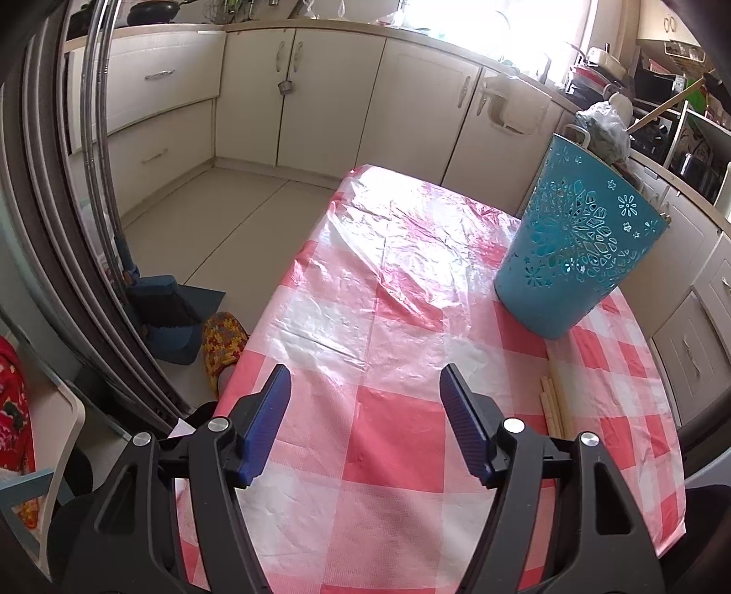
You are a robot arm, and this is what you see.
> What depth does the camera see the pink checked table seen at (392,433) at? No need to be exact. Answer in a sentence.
The photo places the pink checked table seen at (392,433) at a depth of 0.14 m.
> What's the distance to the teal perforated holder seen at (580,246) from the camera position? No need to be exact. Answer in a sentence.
By my estimate, the teal perforated holder seen at (580,246) is 0.16 m from the camera.
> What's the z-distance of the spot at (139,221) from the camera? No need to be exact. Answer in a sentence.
From where the picture was taken, the spot at (139,221) is about 0.84 m away.
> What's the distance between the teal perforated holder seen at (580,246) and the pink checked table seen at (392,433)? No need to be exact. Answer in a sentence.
The actual distance between the teal perforated holder seen at (580,246) and the pink checked table seen at (392,433) is close to 0.18 m.
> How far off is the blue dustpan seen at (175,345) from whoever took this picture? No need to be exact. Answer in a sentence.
Along the camera's viewing axis, the blue dustpan seen at (175,345) is 0.50 m out.
